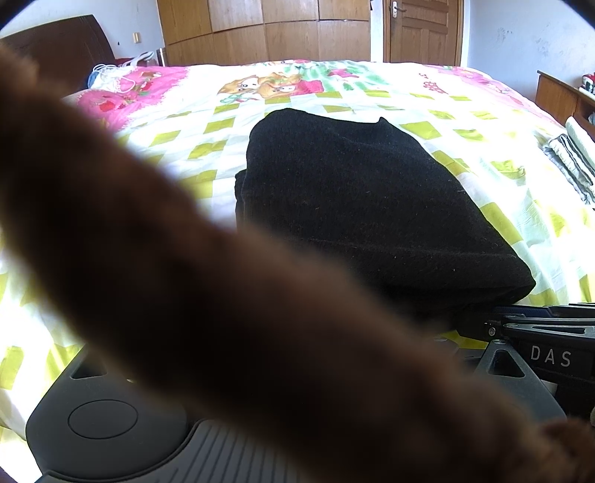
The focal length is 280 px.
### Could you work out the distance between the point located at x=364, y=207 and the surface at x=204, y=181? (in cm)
Measured in 3D, the distance from the point located at x=364, y=207 to the surface at x=204, y=181 is 20.3cm.

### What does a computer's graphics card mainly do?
It renders images for the display

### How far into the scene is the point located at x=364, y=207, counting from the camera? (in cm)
The point located at x=364, y=207 lies at roughly 18.1cm from the camera.

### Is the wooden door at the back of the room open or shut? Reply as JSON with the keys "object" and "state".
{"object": "wooden door", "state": "shut"}

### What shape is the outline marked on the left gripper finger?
An oval

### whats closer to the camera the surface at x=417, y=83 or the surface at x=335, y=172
Looking at the surface at x=417, y=83 and the surface at x=335, y=172, the camera sits closer to the surface at x=335, y=172.

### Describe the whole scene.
This is a bedroom seen from just above a bed, which has a green and white checked cover with pink patches and cartoon figures. A black piece of fabric lies on the bed behind a dark gripper, and a blurry, fuzzy brown shape cuts diagonally across the view. Wooden panels and a door are in the background.

